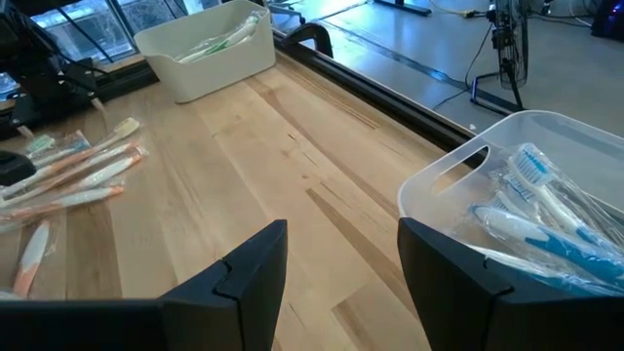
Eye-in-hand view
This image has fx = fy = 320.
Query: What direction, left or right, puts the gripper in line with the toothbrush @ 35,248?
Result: left
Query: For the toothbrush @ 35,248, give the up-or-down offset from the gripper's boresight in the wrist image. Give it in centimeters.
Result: down by 11.8
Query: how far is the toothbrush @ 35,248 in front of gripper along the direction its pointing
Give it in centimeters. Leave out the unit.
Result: 16.3
